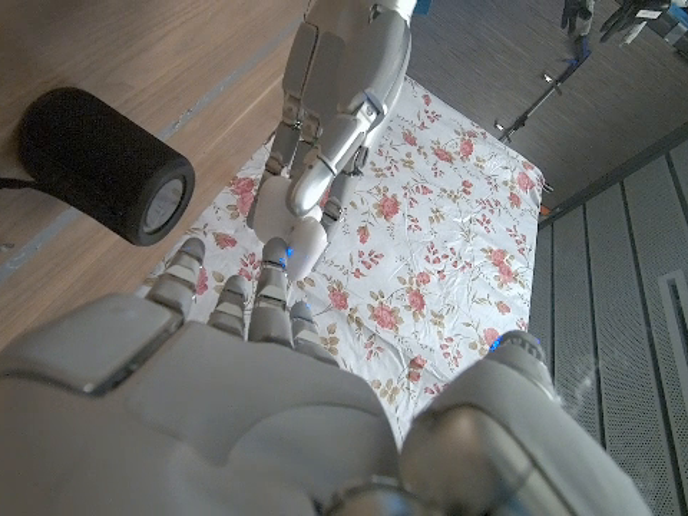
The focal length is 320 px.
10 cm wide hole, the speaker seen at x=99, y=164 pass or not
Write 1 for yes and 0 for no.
1
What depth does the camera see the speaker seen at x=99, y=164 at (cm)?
22.9
